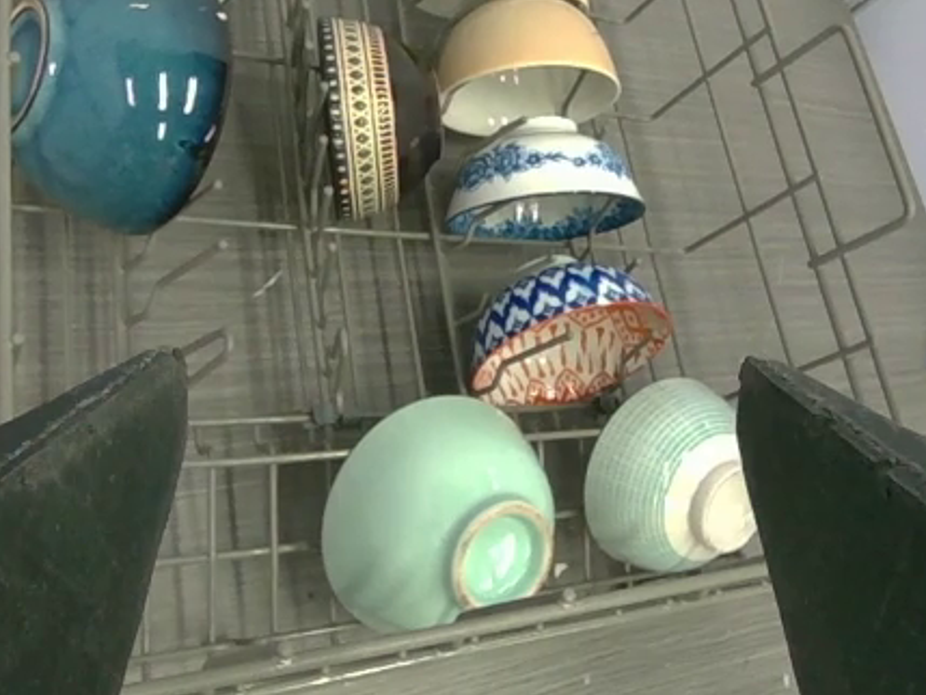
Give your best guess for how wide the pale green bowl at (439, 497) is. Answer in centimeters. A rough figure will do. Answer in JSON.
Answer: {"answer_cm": 11}
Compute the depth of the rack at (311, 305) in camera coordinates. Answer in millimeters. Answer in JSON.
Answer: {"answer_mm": 492}
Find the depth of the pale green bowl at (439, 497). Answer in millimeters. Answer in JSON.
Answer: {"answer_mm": 413}
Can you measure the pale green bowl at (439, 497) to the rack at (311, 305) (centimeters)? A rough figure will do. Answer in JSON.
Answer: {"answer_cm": 13}
